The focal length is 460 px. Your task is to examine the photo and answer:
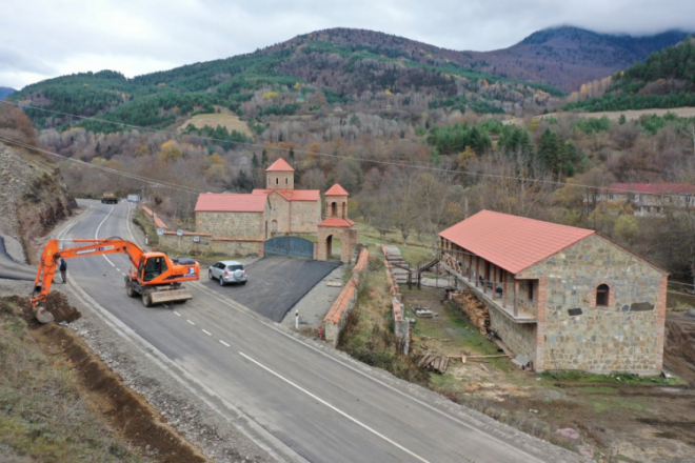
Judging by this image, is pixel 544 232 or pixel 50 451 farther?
pixel 544 232

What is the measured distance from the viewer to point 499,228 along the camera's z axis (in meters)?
26.4

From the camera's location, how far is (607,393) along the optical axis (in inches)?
682

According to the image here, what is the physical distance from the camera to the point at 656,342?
18922 millimetres

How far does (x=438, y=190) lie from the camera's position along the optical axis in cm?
5412

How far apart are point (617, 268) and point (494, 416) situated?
351 inches

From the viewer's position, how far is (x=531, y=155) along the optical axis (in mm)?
70875

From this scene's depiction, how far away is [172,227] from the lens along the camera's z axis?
4641 centimetres

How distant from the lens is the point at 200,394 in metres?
13.2

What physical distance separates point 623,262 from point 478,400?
847 cm

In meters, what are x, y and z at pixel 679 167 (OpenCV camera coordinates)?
(36.13, -6.93, 50.25)

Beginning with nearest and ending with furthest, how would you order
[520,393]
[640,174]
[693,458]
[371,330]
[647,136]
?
[693,458]
[520,393]
[371,330]
[640,174]
[647,136]

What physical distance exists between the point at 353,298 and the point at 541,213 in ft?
97.6

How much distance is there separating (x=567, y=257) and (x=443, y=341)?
7.12 m

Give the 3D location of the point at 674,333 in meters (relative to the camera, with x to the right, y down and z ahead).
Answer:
(17.54, 5.45, 24.78)

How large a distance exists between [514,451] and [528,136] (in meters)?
72.5

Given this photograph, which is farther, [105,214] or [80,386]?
[105,214]

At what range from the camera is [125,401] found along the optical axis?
12.6m

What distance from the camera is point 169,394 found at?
1305 centimetres

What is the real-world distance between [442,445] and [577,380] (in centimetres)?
972

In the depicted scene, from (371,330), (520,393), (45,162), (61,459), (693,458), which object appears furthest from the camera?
(45,162)

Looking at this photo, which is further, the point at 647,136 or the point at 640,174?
the point at 647,136

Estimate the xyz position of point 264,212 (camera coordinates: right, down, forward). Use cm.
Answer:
(-727, -171, 4066)
